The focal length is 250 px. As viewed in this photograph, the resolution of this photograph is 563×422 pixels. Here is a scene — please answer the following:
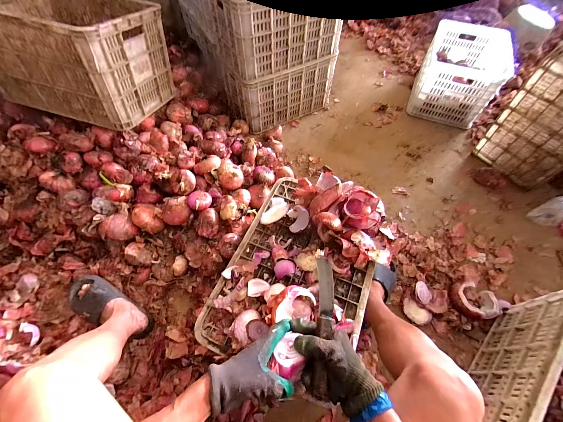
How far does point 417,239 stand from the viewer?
974 millimetres

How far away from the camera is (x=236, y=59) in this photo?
1.055 metres

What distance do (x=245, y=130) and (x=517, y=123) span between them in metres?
1.175

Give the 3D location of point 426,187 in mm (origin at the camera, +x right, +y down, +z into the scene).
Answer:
(658, -106, 1130)

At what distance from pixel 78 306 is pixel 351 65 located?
189.6 centimetres

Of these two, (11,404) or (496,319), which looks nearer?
(11,404)

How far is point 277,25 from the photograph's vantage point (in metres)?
0.973

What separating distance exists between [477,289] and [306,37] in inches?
46.87

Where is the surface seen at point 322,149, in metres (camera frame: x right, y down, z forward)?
(0.207, -0.314, 1.263)

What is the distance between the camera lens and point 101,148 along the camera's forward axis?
2.989 ft

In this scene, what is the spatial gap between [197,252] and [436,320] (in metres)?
0.830

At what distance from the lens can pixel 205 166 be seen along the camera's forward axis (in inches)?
38.16

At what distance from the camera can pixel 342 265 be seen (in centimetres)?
61.9

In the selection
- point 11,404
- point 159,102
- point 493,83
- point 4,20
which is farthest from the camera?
point 493,83

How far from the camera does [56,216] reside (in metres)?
0.864

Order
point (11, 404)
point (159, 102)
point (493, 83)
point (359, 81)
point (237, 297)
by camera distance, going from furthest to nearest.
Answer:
point (359, 81) > point (493, 83) > point (159, 102) > point (237, 297) > point (11, 404)

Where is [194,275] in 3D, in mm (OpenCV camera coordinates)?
(-309, 227, 878)

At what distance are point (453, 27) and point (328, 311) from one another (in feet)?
6.207

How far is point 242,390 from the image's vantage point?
0.351 meters

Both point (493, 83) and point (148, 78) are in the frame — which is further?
point (493, 83)

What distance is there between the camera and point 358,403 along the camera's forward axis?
36.3cm

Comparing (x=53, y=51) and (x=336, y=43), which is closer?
(x=53, y=51)

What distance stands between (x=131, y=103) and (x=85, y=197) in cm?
36.8
